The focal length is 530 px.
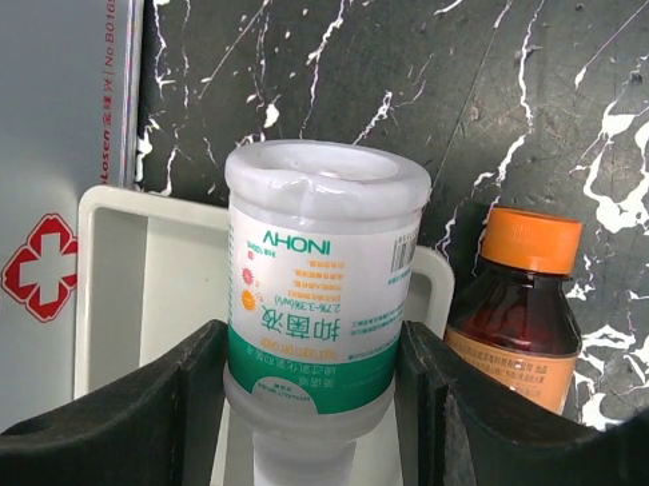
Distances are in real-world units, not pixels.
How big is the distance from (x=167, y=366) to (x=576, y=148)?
14.9 centimetres

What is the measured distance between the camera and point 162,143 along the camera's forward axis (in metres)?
0.228

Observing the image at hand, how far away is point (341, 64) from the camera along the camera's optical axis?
19.9 centimetres

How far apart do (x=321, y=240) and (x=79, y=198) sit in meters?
0.139

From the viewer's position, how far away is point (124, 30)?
21.4cm

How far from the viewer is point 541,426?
70 mm

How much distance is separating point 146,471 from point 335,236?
0.053 metres

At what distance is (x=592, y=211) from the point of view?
178mm

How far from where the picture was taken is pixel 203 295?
22.9 cm

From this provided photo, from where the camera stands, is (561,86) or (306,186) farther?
(561,86)

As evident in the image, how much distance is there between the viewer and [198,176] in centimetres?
22.5

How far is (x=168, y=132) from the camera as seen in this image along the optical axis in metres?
0.227

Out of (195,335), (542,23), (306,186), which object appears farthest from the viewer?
(542,23)

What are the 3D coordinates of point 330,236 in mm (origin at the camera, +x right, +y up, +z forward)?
(1, 1, 103)

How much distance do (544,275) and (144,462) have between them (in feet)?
0.401

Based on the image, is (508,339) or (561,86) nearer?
(508,339)

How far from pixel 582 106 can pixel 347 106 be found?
0.269 feet

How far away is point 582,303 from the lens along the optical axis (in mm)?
183

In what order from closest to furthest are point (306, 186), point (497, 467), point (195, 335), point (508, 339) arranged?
point (497, 467), point (306, 186), point (195, 335), point (508, 339)

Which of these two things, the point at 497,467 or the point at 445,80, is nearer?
the point at 497,467

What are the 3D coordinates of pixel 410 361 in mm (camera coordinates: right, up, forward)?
(20, -27, 119)

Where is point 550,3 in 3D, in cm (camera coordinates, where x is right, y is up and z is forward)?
(7.5, 7.9, 17.4)
